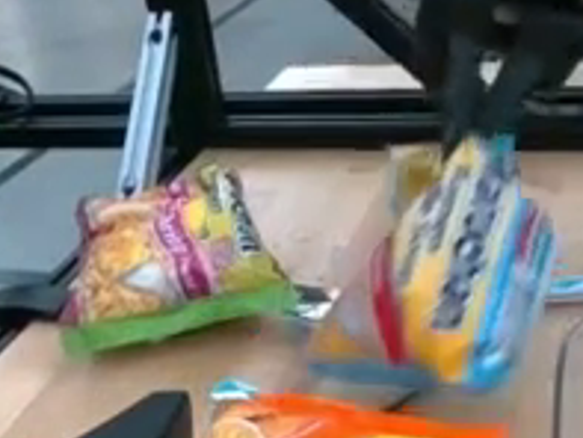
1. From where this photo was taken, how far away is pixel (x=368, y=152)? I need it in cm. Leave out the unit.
70.0
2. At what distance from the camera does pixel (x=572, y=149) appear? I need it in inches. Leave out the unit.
25.7
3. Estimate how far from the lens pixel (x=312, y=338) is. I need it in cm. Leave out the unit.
48.0
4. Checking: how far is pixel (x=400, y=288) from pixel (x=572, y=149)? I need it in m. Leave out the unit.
0.316
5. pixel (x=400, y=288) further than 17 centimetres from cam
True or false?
True
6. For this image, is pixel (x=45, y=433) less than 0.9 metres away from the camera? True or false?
True
